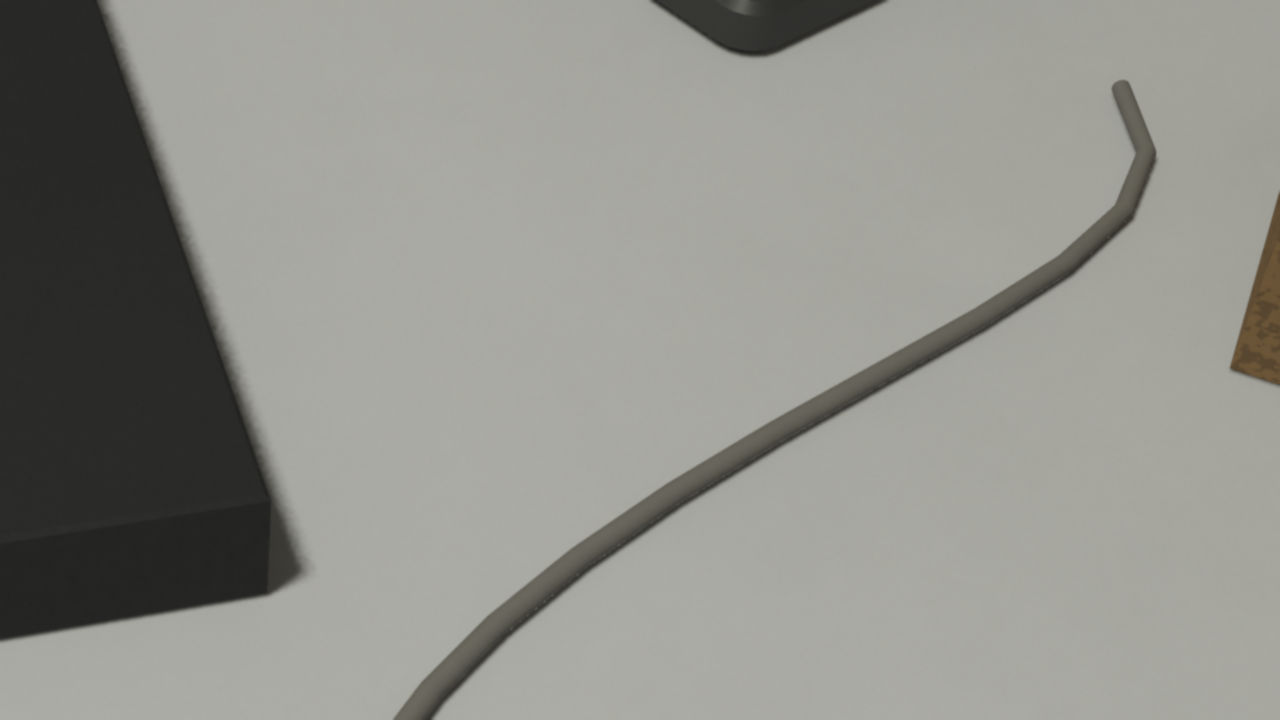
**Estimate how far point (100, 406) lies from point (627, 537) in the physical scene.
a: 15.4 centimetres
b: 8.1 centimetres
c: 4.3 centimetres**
b

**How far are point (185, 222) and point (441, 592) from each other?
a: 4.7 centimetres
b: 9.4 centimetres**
b

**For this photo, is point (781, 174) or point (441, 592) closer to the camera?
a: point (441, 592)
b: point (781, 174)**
a

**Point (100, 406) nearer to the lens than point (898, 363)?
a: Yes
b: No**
a

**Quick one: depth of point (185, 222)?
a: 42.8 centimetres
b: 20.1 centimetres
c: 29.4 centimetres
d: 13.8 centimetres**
a

